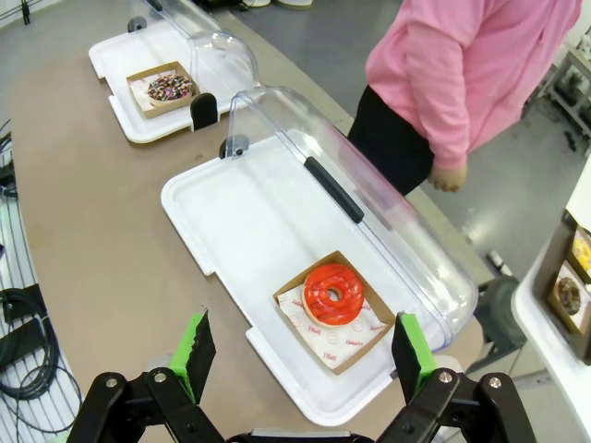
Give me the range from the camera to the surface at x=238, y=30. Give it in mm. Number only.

2398

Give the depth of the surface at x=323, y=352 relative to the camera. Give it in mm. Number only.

454

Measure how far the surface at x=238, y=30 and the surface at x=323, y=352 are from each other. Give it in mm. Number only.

2714

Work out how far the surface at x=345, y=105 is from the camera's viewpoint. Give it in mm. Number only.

2148

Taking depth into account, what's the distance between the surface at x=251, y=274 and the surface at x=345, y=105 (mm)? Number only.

1929

